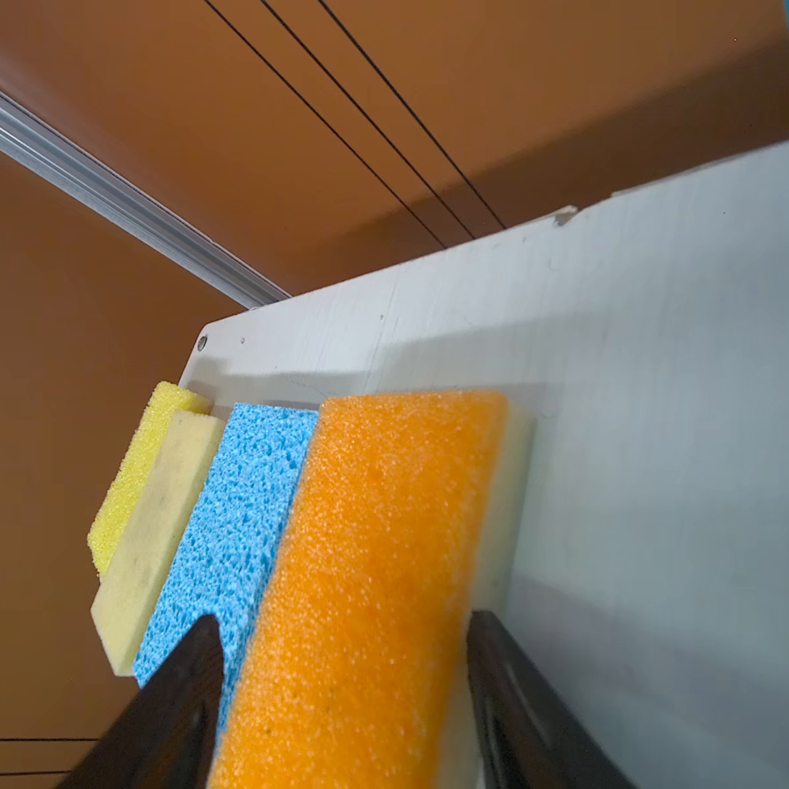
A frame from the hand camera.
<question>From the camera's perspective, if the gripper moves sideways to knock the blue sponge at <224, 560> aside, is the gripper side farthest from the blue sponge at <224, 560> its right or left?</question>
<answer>right</answer>
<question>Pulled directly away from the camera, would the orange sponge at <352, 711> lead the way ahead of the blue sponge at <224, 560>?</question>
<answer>no</answer>
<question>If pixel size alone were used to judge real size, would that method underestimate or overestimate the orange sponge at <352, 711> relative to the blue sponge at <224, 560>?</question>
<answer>overestimate</answer>
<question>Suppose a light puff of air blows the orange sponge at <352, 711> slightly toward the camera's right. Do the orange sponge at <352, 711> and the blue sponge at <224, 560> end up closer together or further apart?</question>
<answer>further apart</answer>
